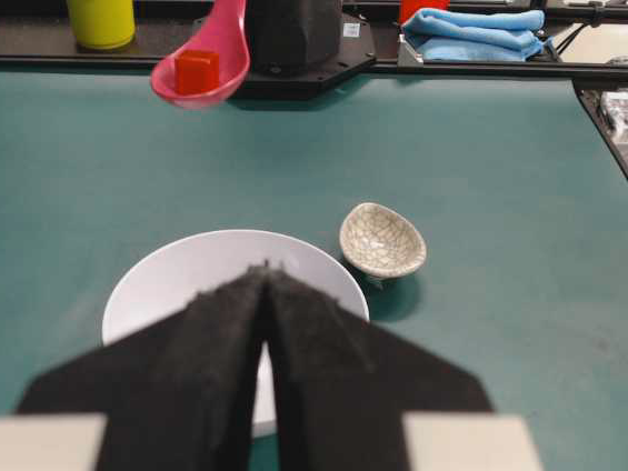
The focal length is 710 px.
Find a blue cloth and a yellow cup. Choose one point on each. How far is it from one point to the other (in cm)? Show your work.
Blue cloth: pixel (477, 32), depth ~ 80.1 cm
Yellow cup: pixel (100, 21), depth ~ 76.8 cm
Offset across the image ~ 42.0 cm
Depth offset = 80.1 - 76.8 = 3.3 cm
Straight-line distance = sqrt(offset across the image**2 + depth offset**2) = sqrt(42.0**2 + 3.3**2) = 42.1 cm
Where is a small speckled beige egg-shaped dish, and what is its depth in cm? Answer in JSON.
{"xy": [382, 238], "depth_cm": 49.0}
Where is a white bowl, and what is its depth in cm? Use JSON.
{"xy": [172, 279], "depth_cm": 39.0}
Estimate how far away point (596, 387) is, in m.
0.413
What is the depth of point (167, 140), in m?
0.629
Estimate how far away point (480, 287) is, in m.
0.481
